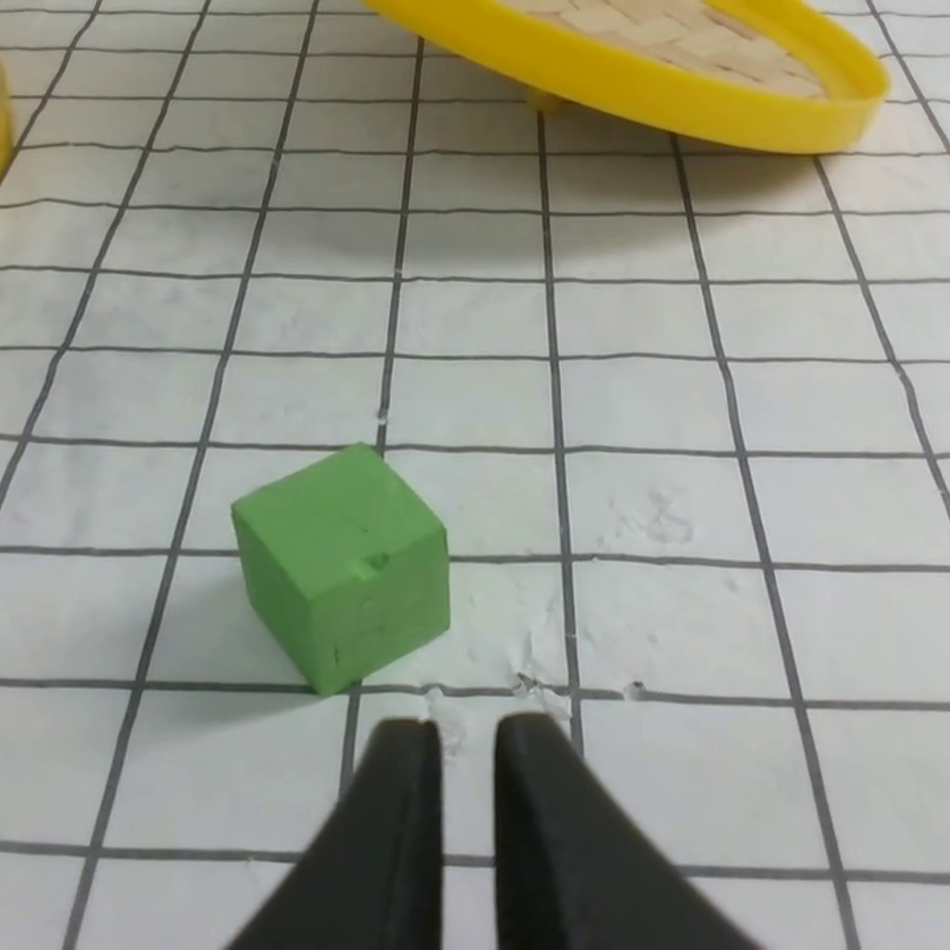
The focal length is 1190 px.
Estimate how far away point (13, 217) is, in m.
0.413
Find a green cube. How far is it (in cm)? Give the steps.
Pixel: (339, 532)
Edges: (295, 472), (399, 657)
Span in pixels = sqrt((399 - 295)^2 + (657 - 472)^2) = 212 px
Real span: about 4.8 cm
Distance = focal length * real span / span in pixels = 1190 * 4.8 / 212 = 26.9 cm
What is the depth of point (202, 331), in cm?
36.6
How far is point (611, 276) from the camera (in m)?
0.384
